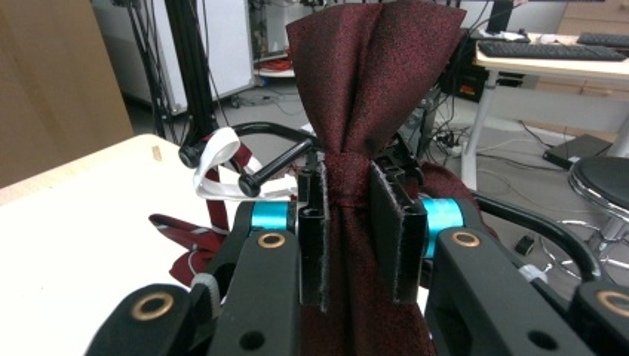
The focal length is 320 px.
### Determine the additional camera distance of the point at <73, 157> over the point at <192, 40>. Answer in a sentence.
It's 0.48 m farther away.

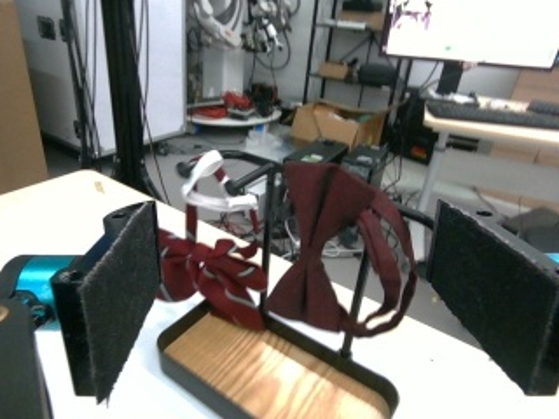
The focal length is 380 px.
### Determine the additional camera distance of the point at <187, 23> over the point at <77, 166>. Answer in a sentence.
It's 0.52 m farther away.

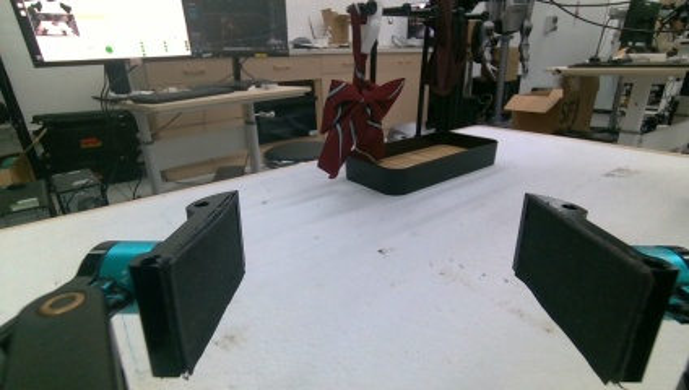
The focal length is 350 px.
### Determine the additional camera distance of the point at <151, 72> over the striped bow at <356, 122>. Answer in a sentence.
It's 1.80 m farther away.

